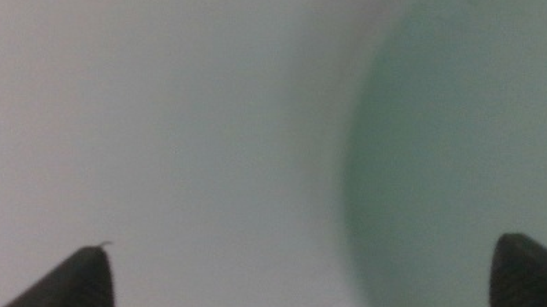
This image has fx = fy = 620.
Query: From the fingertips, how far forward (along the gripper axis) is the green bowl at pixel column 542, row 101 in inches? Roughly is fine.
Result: approximately 5 inches
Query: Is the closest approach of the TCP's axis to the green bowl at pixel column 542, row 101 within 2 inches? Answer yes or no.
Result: no
